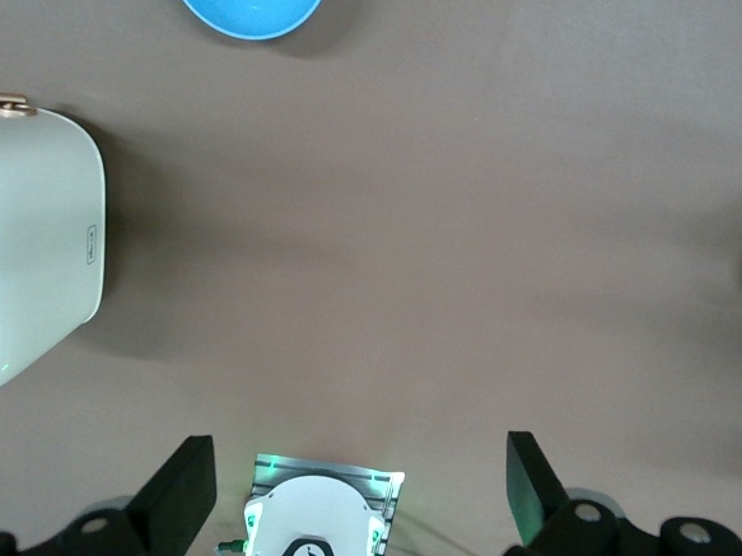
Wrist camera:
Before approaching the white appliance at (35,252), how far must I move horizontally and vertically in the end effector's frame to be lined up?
28.2 centimeters to the left / 4.5 centimeters up
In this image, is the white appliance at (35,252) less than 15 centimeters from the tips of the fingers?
no
